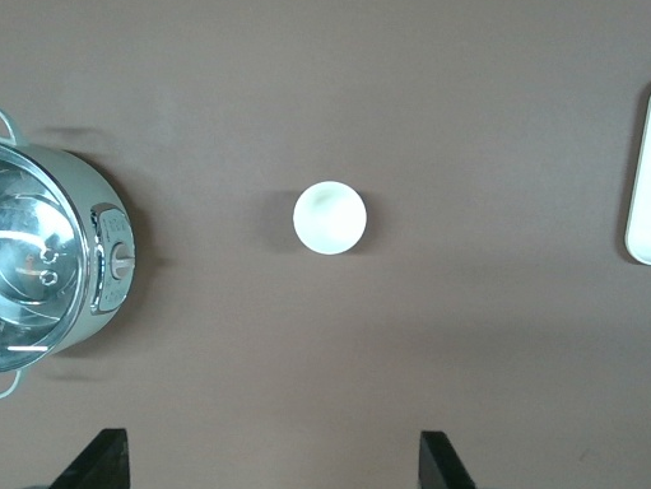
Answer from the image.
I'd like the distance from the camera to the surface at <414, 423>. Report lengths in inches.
24.9 inches.
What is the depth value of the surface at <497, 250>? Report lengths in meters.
0.614 meters.
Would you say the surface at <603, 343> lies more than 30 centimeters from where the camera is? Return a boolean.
True
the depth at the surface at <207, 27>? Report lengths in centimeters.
59.5 centimeters.
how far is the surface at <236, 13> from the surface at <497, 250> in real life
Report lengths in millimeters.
424 millimeters.
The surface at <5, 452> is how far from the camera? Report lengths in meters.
0.640 meters.
